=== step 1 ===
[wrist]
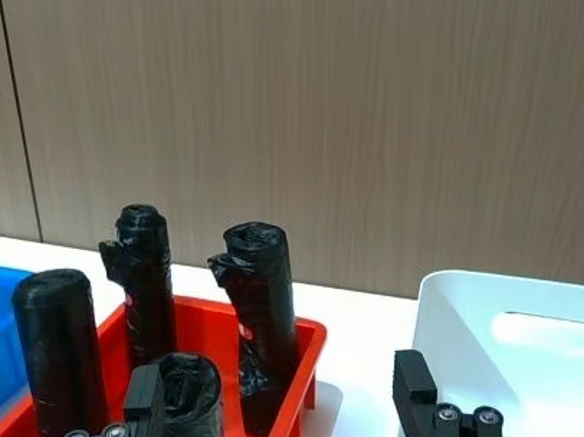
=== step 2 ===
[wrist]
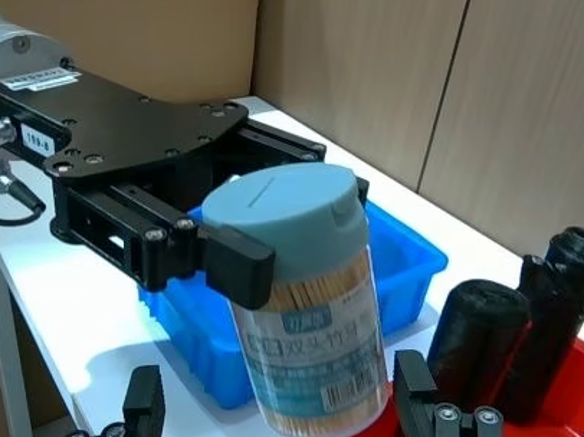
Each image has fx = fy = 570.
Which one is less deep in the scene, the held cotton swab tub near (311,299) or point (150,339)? The nearer one is the held cotton swab tub near (311,299).
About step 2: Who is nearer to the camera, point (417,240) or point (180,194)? Point (180,194), by the look of it.
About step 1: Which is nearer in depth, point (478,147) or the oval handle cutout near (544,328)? The oval handle cutout near (544,328) is nearer the lens.
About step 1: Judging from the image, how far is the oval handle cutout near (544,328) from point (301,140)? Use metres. I'd say 0.292 meters.
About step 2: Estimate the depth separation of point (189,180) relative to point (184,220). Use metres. My estimate is 0.038 meters.
